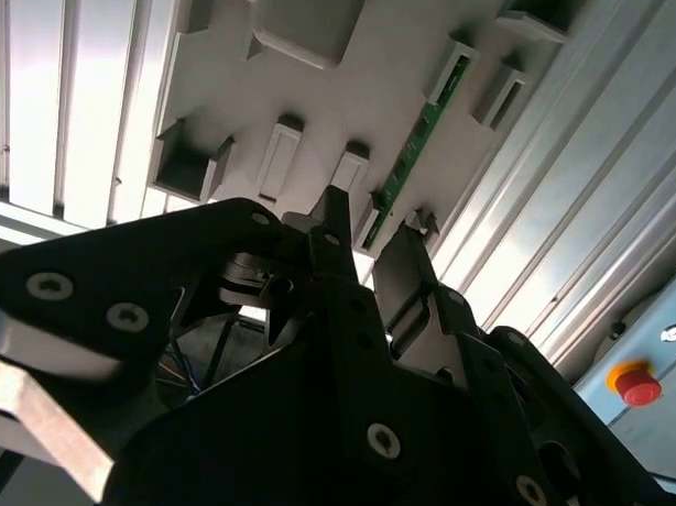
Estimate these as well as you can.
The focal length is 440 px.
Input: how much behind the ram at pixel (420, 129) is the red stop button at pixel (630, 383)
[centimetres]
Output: 6.0
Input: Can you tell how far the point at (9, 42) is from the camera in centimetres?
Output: 26.9
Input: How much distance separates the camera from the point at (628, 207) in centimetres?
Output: 31.5
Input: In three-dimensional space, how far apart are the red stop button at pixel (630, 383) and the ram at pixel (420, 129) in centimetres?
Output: 25.8
